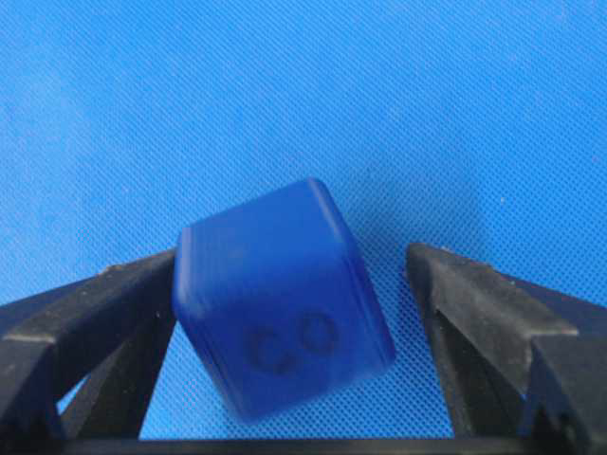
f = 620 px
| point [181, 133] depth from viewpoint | 7.5 inches |
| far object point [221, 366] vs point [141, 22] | point [141, 22] |
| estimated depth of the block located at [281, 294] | 4.8 inches |
